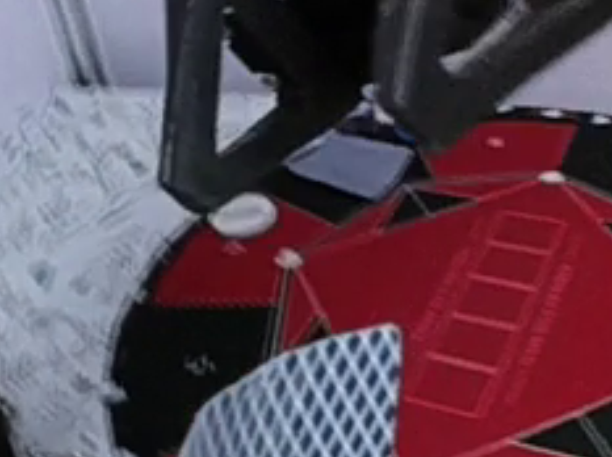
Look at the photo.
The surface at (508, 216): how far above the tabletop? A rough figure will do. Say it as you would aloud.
zero centimetres
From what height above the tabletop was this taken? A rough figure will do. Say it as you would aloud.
thirty-seven centimetres
